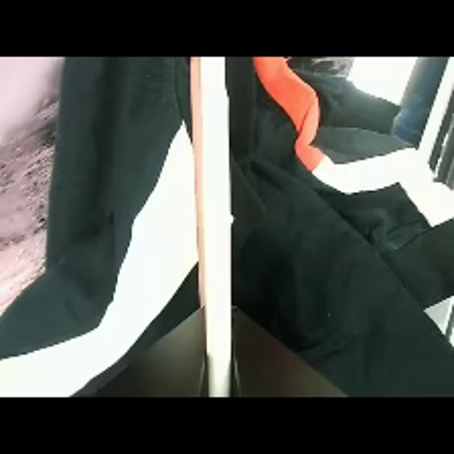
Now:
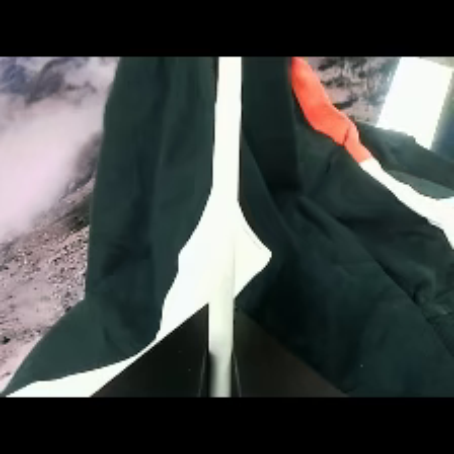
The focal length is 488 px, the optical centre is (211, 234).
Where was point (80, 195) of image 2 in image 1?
[53, 111]
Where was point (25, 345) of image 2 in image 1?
[2, 253]
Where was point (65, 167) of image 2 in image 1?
[38, 82]
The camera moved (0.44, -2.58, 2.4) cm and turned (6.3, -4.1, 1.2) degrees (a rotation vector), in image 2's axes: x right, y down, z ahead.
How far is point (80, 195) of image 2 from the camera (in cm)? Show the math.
In image 1: (53, 111)
Lens distortion: small
With the camera's turn undone = (53, 111) rotated by (-6.3, 4.1, -1.2) degrees = (92, 171)
Disparity in y = 171 - 195 = -24 px
Pixels from centre = 171 - 234 = -63 px
Depth = (focal length · move down - pixels from centre · move ahead) / disparity = (488 · (-2.58) - (-63) · 2.4) / (-24) = (-1259.04 - (-151.2)) / (-24) = -1107.84 / (-24) = 46.2 cm
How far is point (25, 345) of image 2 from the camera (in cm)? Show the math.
In image 1: (2, 253)
Lens distortion: small
With the camera's turn undone = (2, 253) rotated by (-6.3, 4.1, -1.2) degrees = (41, 310)
Disparity in y = 310 - 345 = -35 px
Pixels from centre = 310 - 234 = 76 px
Depth = (focal length · move down - pixels from centre · move ahead) / disparity = (488 · (-2.58) - 76 · 2.4) / (-35) = (-1259.04 - 182.4) / (-35) = -1441.44 / (-35) = 41.2 cm
